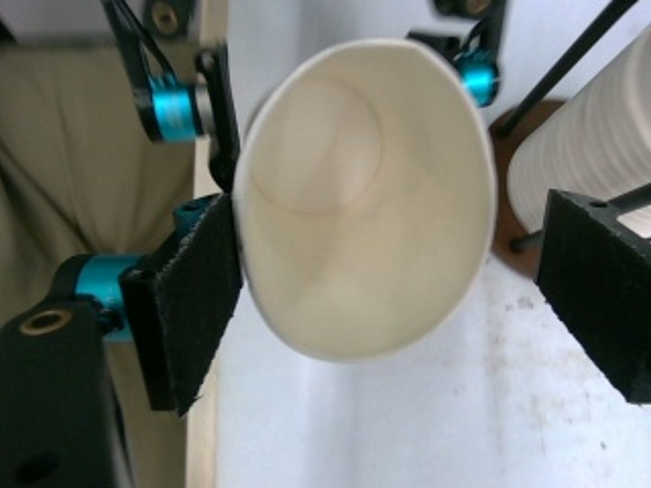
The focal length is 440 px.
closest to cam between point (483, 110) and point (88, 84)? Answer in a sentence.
Point (483, 110) is nearer.

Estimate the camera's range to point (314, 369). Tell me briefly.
22.6 centimeters.

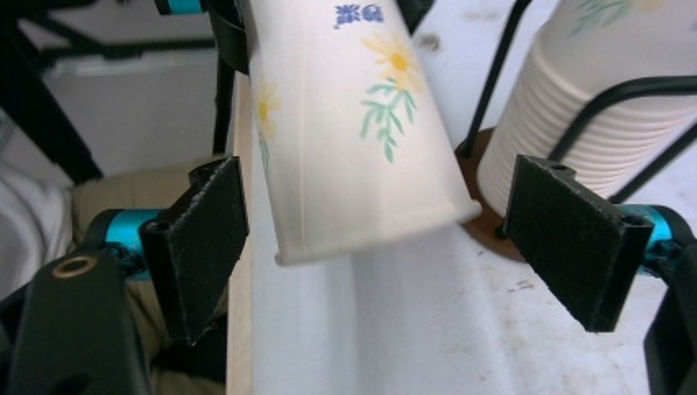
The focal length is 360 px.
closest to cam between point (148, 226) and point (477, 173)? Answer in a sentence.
Point (148, 226) is nearer.

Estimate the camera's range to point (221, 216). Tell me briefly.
9.2 centimeters.

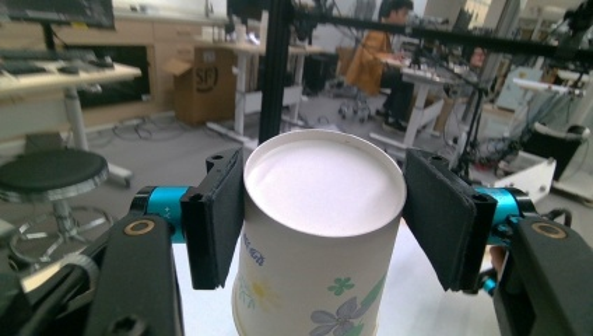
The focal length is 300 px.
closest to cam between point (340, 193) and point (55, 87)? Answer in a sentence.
Point (340, 193) is nearer.

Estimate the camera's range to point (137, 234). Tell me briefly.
6.6 centimeters.

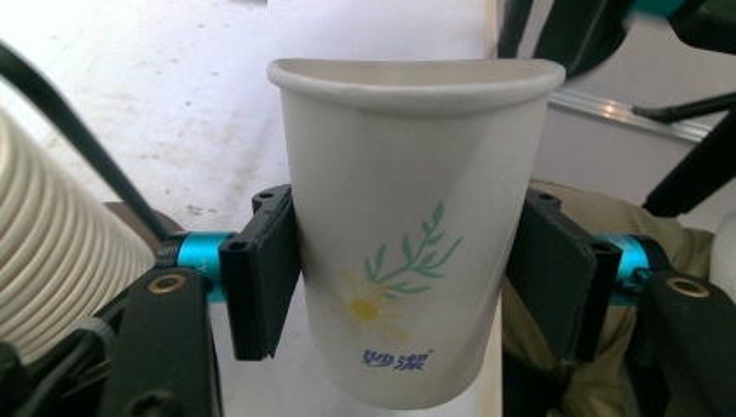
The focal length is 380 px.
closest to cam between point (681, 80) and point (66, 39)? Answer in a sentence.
Point (66, 39) is nearer.

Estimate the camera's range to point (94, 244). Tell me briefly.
12.8 centimeters.

